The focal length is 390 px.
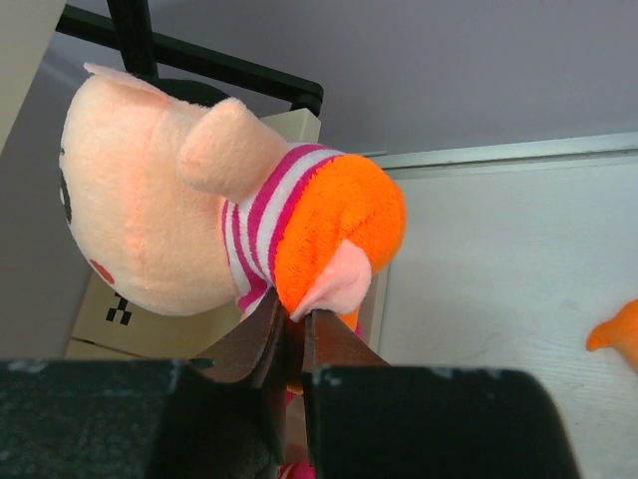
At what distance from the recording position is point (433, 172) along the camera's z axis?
0.519 metres

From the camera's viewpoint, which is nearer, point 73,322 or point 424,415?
point 424,415

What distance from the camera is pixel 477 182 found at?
48.2cm

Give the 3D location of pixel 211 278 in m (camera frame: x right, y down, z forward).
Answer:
(-0.039, 0.013, 0.147)

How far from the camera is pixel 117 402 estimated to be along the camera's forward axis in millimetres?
31

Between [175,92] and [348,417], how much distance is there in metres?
0.152

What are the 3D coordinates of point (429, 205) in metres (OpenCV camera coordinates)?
(0.144, -0.050, 0.503)

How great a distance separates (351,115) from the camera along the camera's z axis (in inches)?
19.74

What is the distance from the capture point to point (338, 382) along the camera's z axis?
0.032 metres

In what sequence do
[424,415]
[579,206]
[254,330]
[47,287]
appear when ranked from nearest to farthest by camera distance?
1. [424,415]
2. [254,330]
3. [47,287]
4. [579,206]

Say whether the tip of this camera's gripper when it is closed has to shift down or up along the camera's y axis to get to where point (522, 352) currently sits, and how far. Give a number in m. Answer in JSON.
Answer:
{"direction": "down", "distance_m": 0.095}

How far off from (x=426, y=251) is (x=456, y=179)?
102 millimetres

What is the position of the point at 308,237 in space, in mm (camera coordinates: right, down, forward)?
(-2, -2, 111)

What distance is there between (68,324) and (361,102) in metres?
0.407

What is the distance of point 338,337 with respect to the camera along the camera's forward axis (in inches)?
3.56

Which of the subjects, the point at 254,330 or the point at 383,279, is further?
the point at 383,279

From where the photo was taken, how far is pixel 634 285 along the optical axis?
0.373m

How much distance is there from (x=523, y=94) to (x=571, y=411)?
1.040ft

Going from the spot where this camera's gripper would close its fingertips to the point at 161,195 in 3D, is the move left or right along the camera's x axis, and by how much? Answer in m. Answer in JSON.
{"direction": "left", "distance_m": 0.049}

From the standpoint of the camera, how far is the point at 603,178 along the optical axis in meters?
0.415

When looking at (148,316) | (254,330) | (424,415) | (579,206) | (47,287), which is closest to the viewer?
(424,415)

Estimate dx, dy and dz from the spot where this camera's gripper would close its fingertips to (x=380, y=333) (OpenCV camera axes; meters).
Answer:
(0.082, 0.092, 0.330)

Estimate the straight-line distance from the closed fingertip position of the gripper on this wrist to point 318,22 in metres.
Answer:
0.307

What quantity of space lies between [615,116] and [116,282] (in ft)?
1.631

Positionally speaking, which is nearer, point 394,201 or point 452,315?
point 394,201

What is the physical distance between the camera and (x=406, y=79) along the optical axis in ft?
1.366

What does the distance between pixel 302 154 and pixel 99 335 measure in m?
0.345
